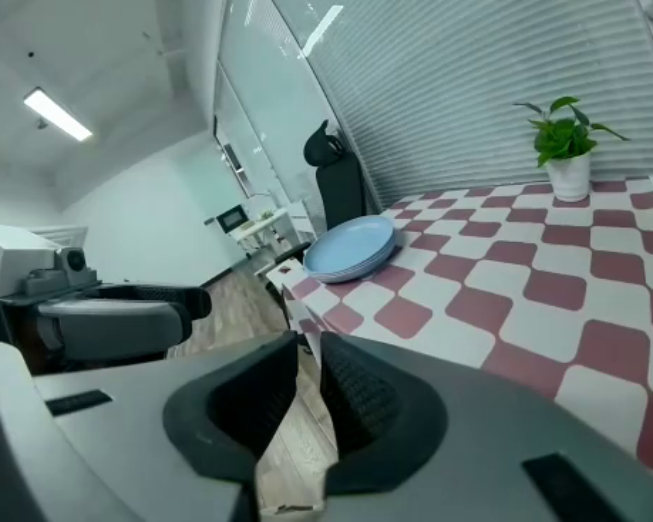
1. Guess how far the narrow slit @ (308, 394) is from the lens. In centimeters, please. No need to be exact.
It's about 114cm away.
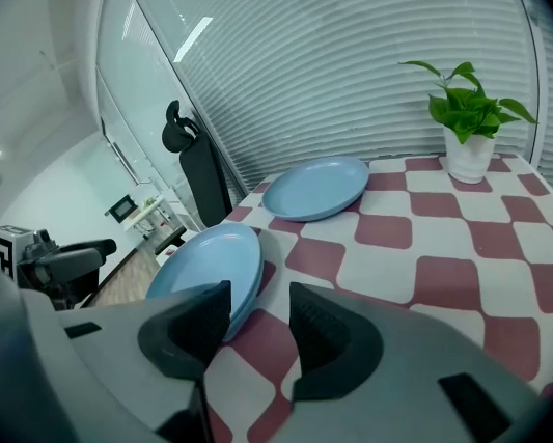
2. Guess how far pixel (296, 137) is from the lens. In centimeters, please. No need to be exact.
It's about 47cm away.
